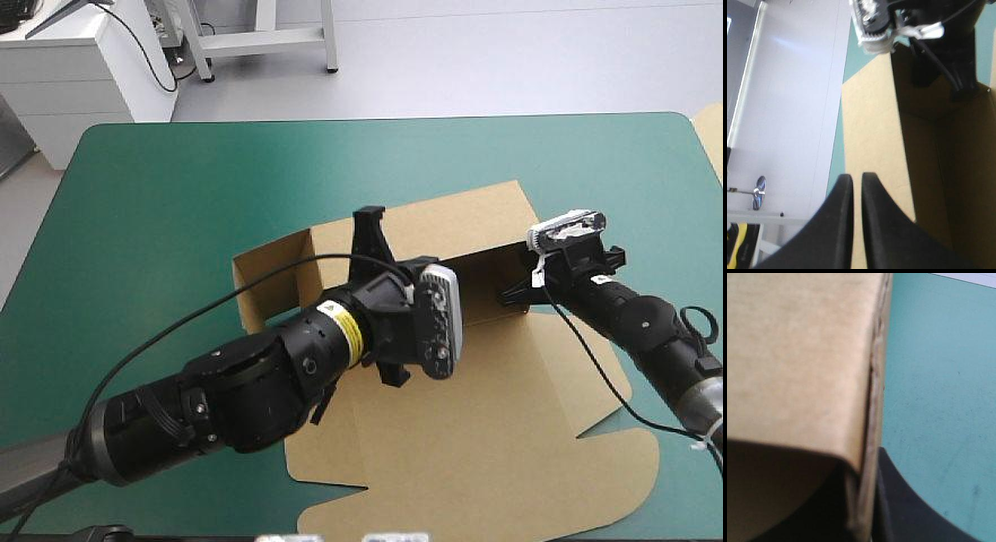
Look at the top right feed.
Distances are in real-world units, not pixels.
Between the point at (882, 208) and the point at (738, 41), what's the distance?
4.55 m or so.
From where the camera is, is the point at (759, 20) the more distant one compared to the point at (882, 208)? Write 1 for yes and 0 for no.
1
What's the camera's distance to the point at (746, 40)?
I'd estimate 4.07 m.
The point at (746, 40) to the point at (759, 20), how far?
Just about 0.37 m.
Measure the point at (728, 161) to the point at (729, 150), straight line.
Roughly 0.15 m.
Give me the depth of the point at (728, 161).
I'd estimate 3.99 m.
